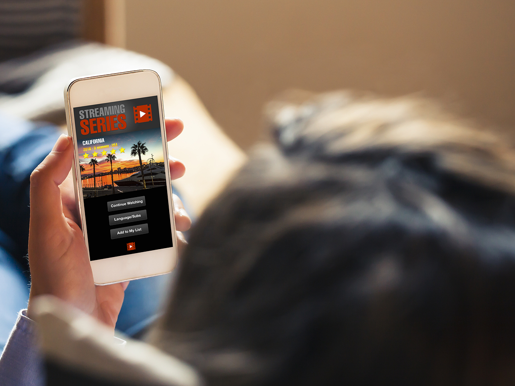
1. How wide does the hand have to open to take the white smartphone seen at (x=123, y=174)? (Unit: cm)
5.6 centimetres
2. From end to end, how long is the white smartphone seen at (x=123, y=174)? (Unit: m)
0.122 metres
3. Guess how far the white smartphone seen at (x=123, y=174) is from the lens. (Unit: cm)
43.8 centimetres
